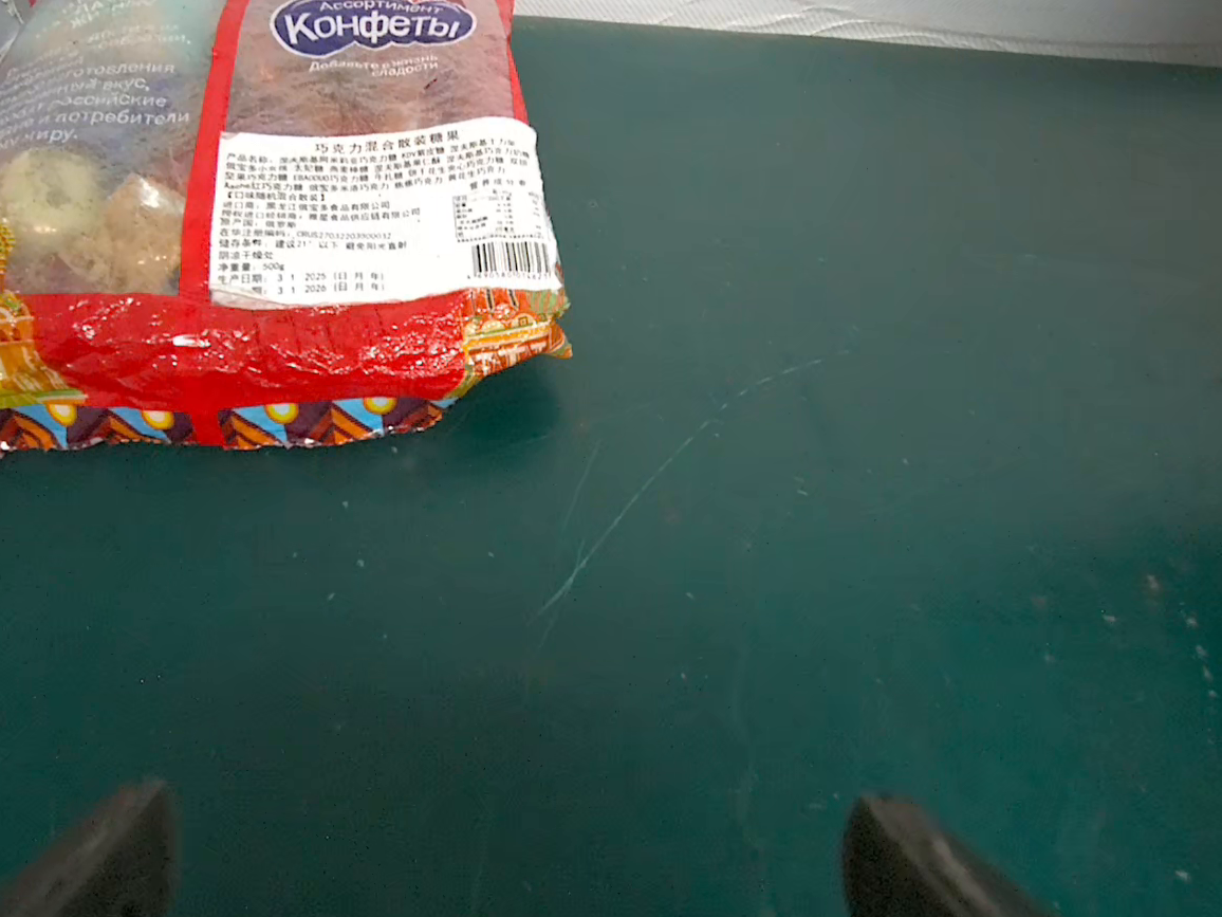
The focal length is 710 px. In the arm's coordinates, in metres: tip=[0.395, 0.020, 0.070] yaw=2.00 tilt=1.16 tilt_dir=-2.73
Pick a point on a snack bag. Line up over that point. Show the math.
Snack bag: pixel (229, 243)
Where the gripper would land: (504, 904)
Offset right in the image ~ -0.075 m
Offset up in the image ~ 0.136 m
Image right, in the arm's axes = (cos(yaw), sin(yaw)) = (cos(2.00), sin(2.00)) = (-0.416, 0.909)
Image up, in the arm's axes = (-sin(yaw), cos(yaw)) = (-0.909, -0.416)
Move = offset right * image right + offset up * image up = -0.075 * (-0.416, 0.909) + 0.136 * (-0.909, -0.416) = (-0.092, -0.125) m
Goal = tip + move = (0.395, 0.020) + (-0.092, -0.125) = (0.303, -0.105) m
Length of the move = sqrt((-0.092)**2 + (-0.125)**2) = 0.155 m
Lined up already (within 0.02 m)? 0.155 >= 0.02, so no
